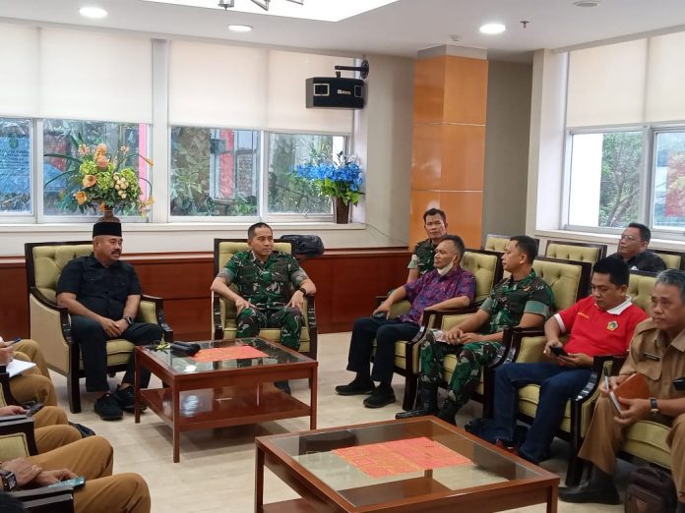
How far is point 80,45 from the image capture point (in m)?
6.79

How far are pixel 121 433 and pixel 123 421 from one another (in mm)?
238

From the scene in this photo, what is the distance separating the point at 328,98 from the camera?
7.49 metres

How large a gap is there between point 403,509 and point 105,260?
10.7 ft

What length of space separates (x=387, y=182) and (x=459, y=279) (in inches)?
118

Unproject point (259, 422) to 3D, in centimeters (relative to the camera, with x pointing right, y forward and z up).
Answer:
(-44, 418, -88)

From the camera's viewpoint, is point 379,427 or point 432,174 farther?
point 432,174

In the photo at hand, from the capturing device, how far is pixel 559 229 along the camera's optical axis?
7852 millimetres

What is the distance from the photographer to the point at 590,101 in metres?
7.47

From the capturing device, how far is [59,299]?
5055mm

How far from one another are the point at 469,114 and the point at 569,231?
1500 mm

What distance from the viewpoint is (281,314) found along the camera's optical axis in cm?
534

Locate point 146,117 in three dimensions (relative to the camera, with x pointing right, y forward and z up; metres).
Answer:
(-1.77, 7.11, 1.25)

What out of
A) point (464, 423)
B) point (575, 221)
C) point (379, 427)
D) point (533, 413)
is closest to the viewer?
point (379, 427)

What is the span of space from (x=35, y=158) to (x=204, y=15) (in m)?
1.98

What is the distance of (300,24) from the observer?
6461mm

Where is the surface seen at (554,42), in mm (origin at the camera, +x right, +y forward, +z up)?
(1920, 7152, 1937)

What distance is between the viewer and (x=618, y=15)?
5.93 meters

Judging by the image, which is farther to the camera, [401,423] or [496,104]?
[496,104]

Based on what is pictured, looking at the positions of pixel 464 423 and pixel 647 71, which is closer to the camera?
pixel 464 423

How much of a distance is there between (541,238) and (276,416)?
4.33 meters

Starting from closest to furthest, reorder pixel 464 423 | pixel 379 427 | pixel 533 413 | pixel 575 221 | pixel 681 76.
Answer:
pixel 379 427, pixel 533 413, pixel 464 423, pixel 681 76, pixel 575 221

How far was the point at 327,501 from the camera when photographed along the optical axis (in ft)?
8.58
